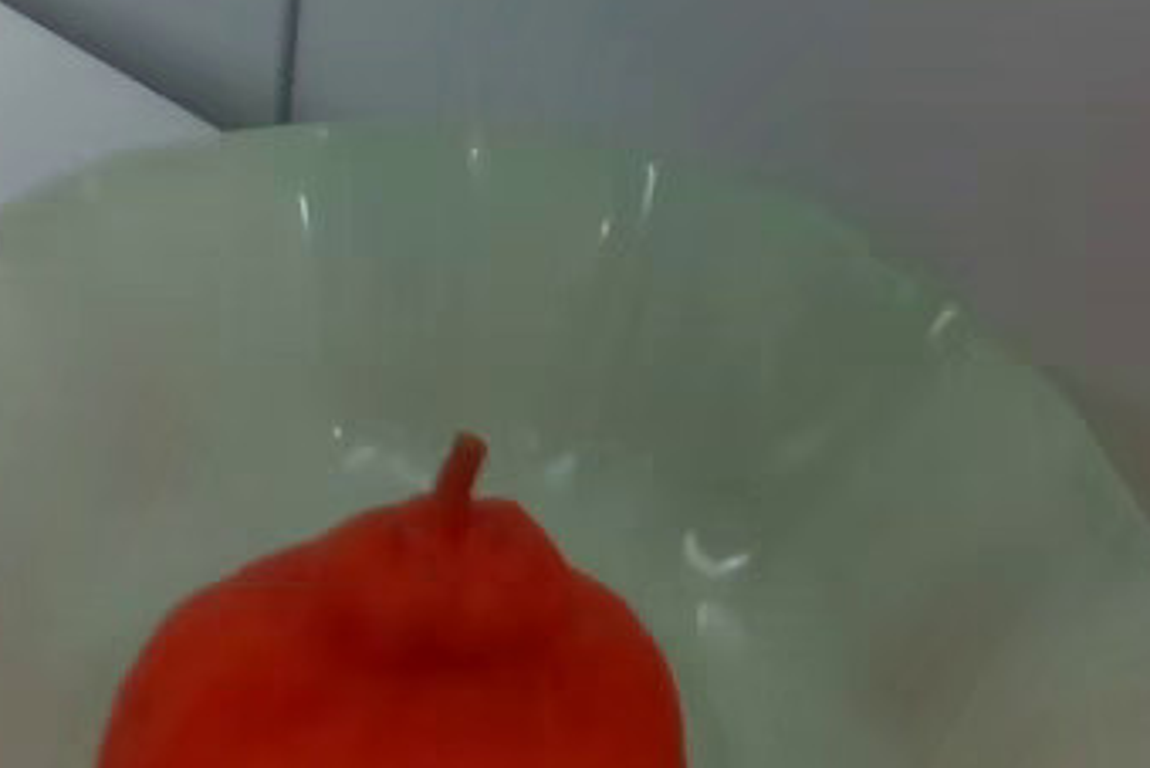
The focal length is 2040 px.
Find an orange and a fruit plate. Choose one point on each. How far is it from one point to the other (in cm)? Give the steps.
Orange: at (387, 715), depth ≈ 26.7 cm
Fruit plate: at (874, 438), depth ≈ 36.7 cm
Difference across the image ≈ 7.5 cm
Depth difference = 36.7 - 26.7 = 10.0 cm
Total distance = sqrt(difference across the image^2 + depth difference^2) = sqrt(7.5^2 + 10.0^2) = 12.5 cm
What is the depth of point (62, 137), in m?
0.461
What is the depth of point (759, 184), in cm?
40.9
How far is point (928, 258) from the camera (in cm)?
39.2
